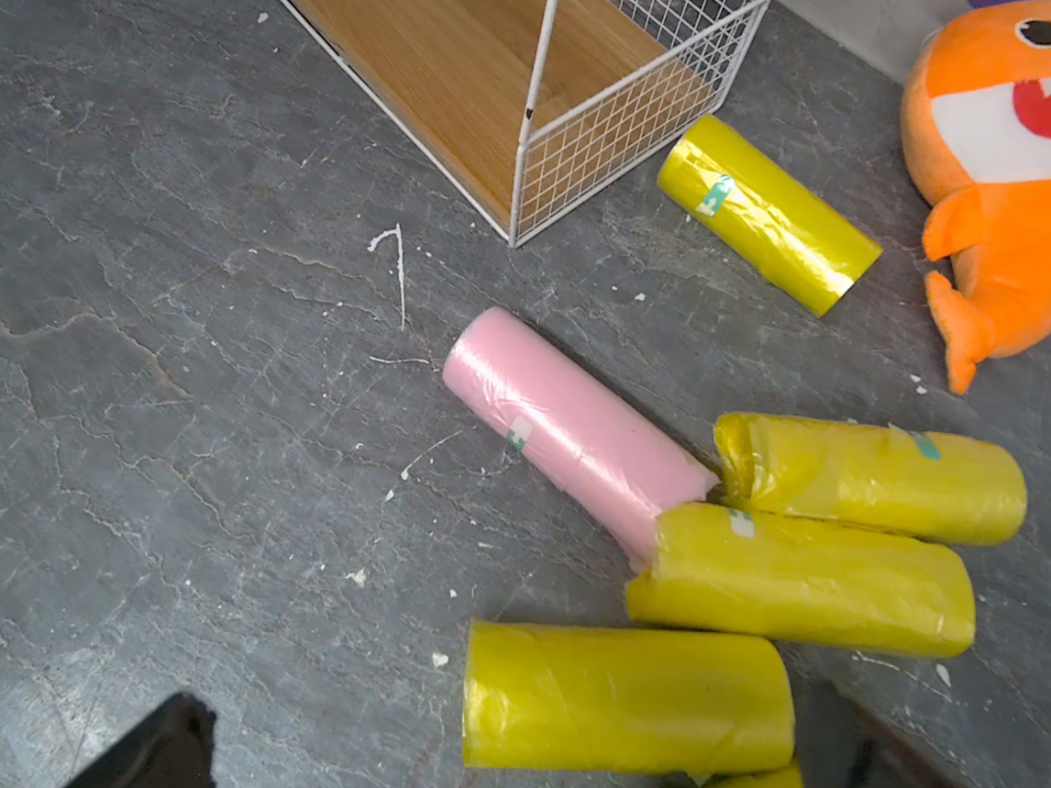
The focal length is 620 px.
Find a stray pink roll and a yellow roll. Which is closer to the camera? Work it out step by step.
Stray pink roll: pixel (562, 419), depth ≈ 29.2 cm
Yellow roll: pixel (580, 698), depth ≈ 24.0 cm
Depths: 24.0 < 29.2
Closer: yellow roll
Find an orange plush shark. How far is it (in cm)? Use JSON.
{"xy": [1008, 105], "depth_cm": 34.9}
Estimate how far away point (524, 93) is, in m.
0.420
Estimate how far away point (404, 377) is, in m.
0.338
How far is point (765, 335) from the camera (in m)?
0.372
